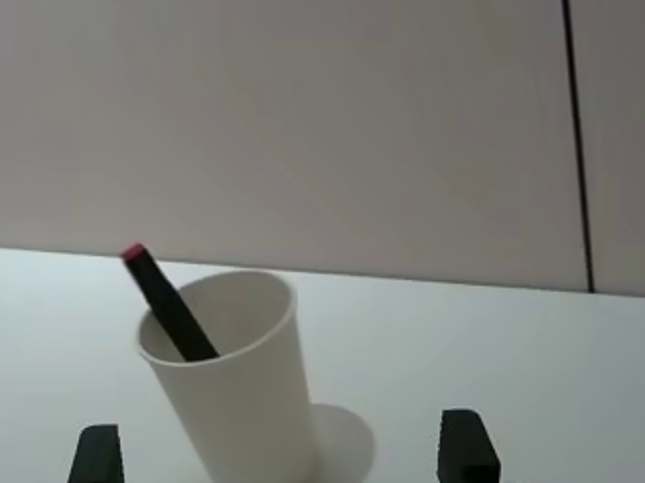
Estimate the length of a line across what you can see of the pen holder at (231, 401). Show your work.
Actual size ≈ 7.3 cm
Edges: (170, 402), (306, 381)
Apparent size = √((306 - 170)² + (402 - 381)²) = 138 px
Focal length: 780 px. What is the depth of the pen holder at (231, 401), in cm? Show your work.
Distance = focal length · actual size / apparent size = 780 · 7.3 / 138 = 41.3 cm
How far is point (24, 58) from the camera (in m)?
0.697
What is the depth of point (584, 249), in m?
0.525
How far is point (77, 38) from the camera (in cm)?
65.5
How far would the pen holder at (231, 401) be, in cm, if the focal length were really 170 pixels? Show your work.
Distance = focal length · actual size / apparent size = 170 · 7.3 / 138 = 9.0 cm
